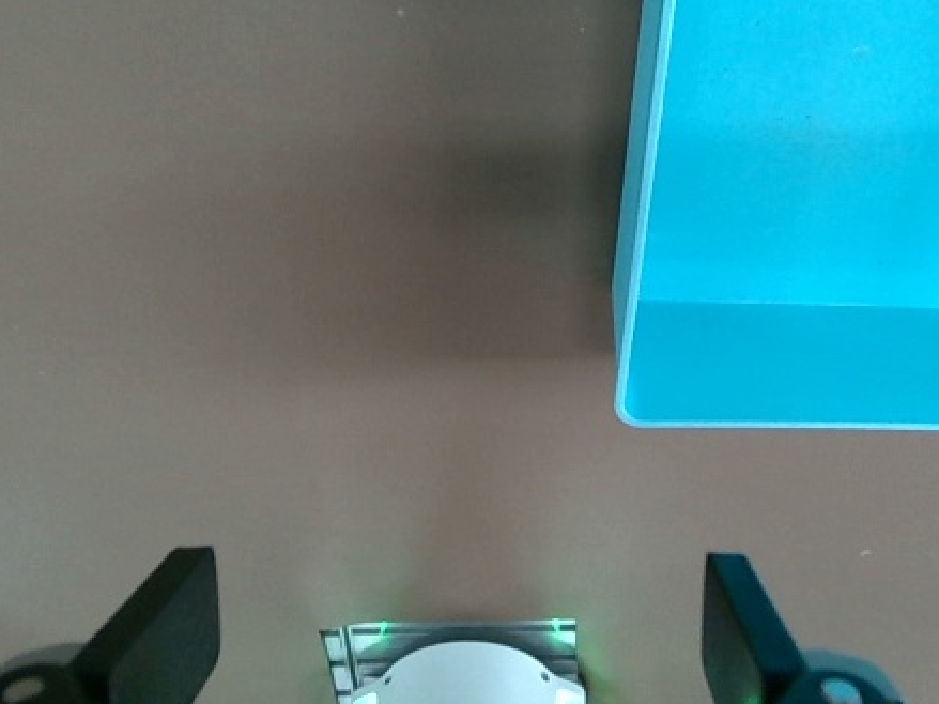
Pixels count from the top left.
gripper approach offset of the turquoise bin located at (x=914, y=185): 0.293 m
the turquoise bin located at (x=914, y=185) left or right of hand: right
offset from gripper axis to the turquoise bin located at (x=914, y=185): right: 0.227 m, up: 0.074 m
